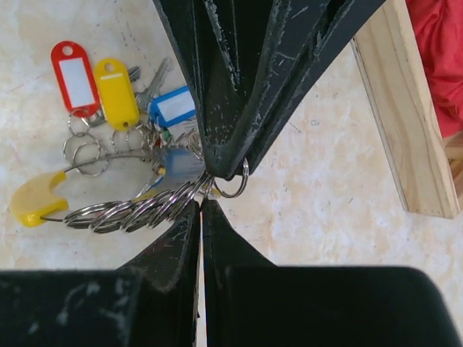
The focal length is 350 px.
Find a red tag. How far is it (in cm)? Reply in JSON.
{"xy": [70, 62], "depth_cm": 21.7}
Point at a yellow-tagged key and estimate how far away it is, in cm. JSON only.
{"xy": [110, 72], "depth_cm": 22.6}
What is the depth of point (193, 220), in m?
0.113
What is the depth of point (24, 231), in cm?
20.9
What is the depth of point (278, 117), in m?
0.108
